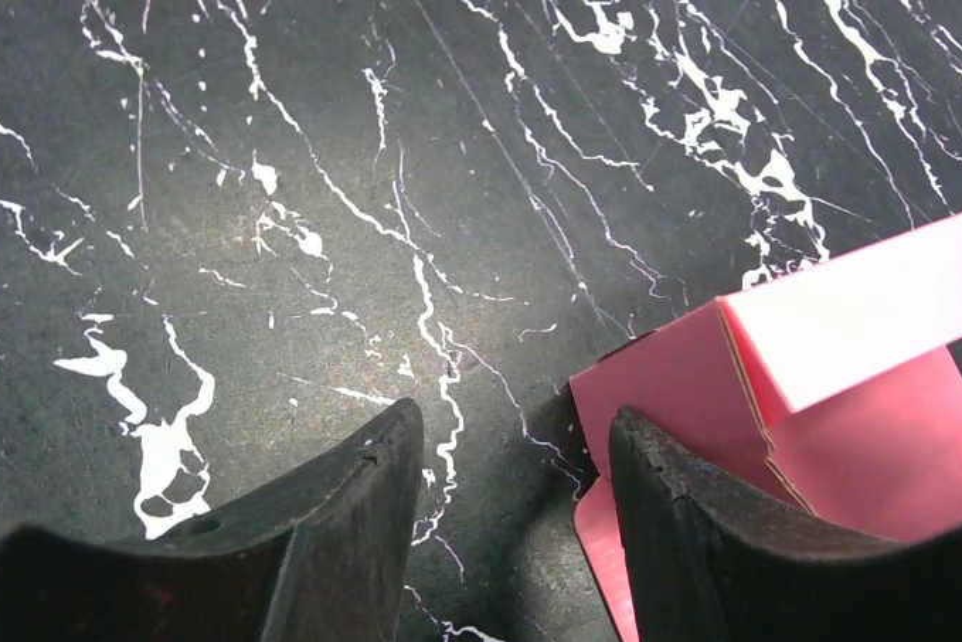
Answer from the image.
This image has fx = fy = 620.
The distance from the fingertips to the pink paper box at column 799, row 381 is 6.8 centimeters.
